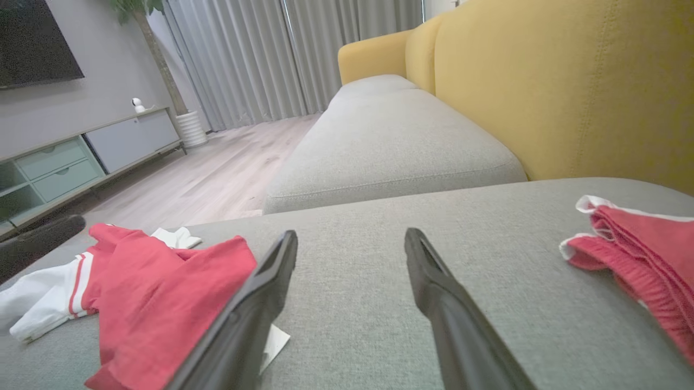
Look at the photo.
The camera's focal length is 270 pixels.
- distant one of the spot at <220, 289>, the low cabinet near <81, 156>: The low cabinet near <81, 156>
- the garment near <156, 292> distance to camera: 19.1 cm
- distant one of the spot at <94, 194>, the yellow backrest near <569, 92>: The spot at <94, 194>
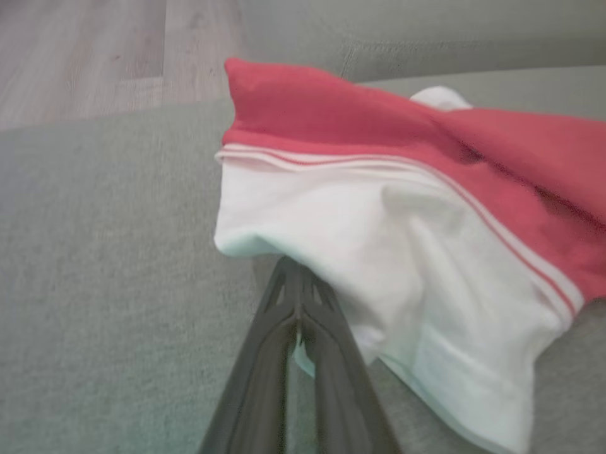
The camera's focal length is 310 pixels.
- distant one of the spot at <41, 407>, the spot at <21, 136>: The spot at <21, 136>
- the spot at <48, 349> distance to camera: 12.0 cm
- distant one of the spot at <388, 55>, the spot at <514, 174>: The spot at <388, 55>
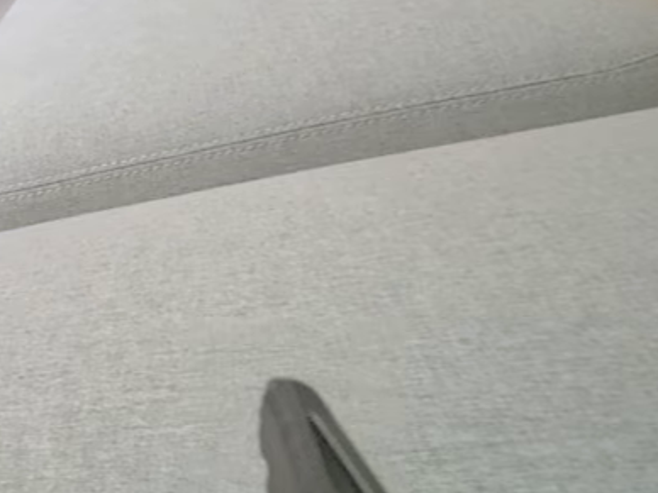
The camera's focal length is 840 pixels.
- distant one of the spot at <250, 319>, the spot at <477, 483>: The spot at <250, 319>
- the spot at <411, 224> distance to camera: 32.7 cm
- distant one of the spot at <39, 166>, the spot at <526, 304>: The spot at <39, 166>
